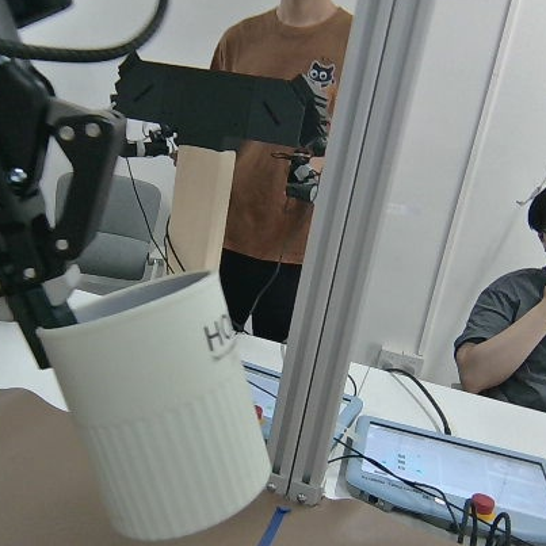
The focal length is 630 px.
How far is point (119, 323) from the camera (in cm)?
23.0
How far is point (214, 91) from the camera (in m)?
1.22
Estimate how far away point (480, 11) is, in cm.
214.3
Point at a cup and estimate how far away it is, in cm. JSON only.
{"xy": [147, 367], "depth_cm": 23.4}
